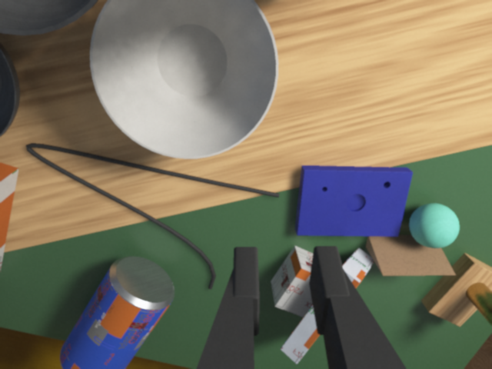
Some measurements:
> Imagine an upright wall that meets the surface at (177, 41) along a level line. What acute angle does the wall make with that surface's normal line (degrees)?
0°
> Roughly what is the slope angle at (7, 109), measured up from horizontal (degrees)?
38°
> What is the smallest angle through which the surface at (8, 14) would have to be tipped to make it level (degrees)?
66°
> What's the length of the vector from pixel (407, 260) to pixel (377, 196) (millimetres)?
70 millimeters
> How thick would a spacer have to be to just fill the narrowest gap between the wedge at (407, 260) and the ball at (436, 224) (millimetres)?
7 millimeters
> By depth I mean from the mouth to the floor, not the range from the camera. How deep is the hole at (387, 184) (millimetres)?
7 millimeters
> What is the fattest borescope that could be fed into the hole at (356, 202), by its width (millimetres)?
19 millimeters
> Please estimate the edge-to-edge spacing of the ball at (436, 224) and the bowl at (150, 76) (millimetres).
188 millimeters
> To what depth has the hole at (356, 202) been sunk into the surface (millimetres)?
4 millimeters
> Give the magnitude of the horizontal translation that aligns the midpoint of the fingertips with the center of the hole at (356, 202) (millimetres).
142 millimeters
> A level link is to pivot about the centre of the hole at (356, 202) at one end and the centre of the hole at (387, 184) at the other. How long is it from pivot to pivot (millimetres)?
32 millimeters
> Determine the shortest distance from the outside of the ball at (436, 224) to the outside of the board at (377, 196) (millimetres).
7 millimeters
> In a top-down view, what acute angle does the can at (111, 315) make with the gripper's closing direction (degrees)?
56°
